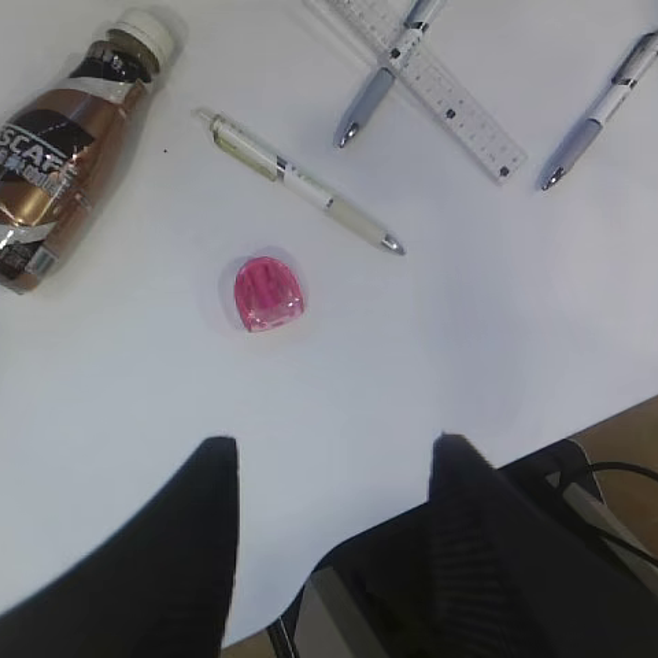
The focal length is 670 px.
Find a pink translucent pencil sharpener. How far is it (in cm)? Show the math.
Location: (269, 295)
Opposite edges: (254, 259), (279, 326)
Size in pixels = sqrt((279 - 254)^2 + (326 - 259)^2) = 72 px
True size: about 4.1 cm
Distance from the camera = focal length * true size / size in pixels = 670 * 4.1 / 72 = 38.2 cm
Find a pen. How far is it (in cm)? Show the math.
Location: (232, 137)
Opposite edges: (195, 113), (405, 253)
Size in pixels = sqrt((405 - 195)^2 + (253 - 113)^2) = 252 px
True size: about 15.1 cm
Distance from the camera = focal length * true size / size in pixels = 670 * 15.1 / 252 = 40.1 cm
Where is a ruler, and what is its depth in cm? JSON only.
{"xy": [509, 154], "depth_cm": 42.9}
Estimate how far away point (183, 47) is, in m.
0.41
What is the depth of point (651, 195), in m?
0.44
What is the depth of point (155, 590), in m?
0.07
